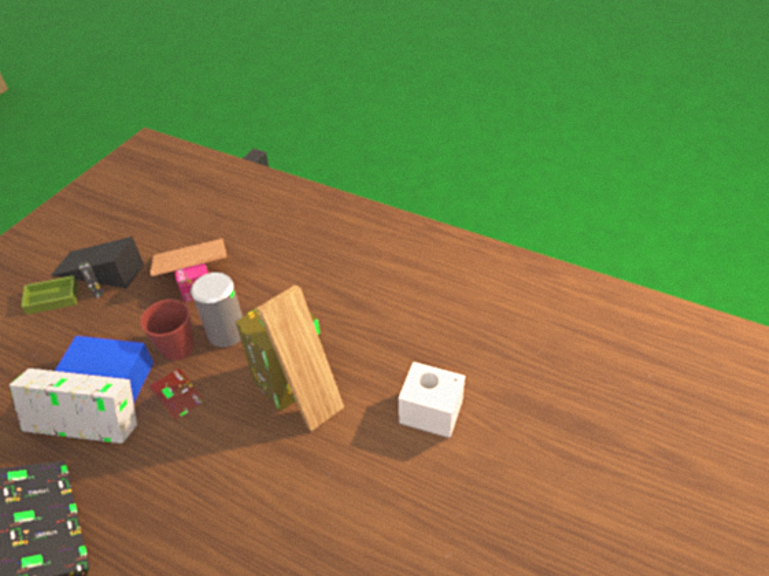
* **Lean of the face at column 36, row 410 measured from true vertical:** 21°
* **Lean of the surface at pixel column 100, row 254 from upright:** 65°
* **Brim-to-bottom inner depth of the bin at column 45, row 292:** 2 centimeters
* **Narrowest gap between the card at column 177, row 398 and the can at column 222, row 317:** 7 centimeters
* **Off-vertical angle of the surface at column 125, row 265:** 0°
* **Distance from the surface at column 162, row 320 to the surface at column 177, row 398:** 14 centimeters
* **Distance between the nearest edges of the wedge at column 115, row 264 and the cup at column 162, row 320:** 15 centimeters
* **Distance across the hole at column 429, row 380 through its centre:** 3 centimeters
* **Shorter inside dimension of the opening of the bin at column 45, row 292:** 5 centimeters
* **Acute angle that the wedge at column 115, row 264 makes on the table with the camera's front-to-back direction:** 74°
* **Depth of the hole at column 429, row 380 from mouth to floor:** 3 centimeters
